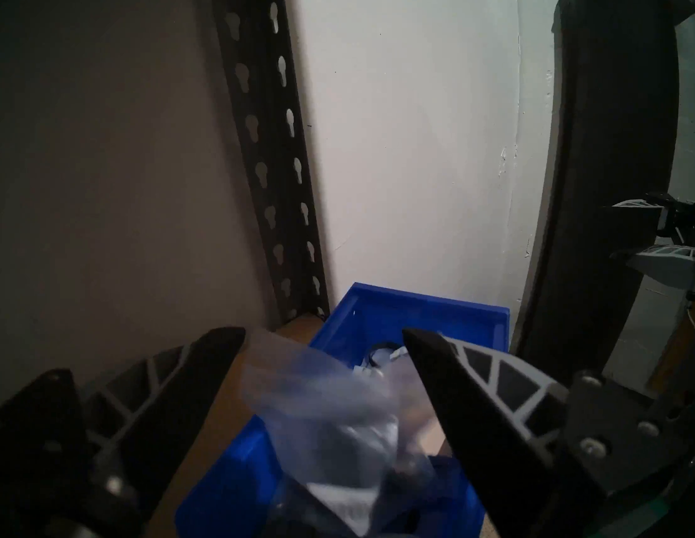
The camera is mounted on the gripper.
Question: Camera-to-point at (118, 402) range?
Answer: 6.4 centimetres

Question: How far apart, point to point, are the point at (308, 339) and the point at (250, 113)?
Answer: 20.8 centimetres

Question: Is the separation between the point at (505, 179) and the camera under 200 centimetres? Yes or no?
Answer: yes

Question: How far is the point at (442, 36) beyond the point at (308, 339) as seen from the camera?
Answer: 8.9 centimetres

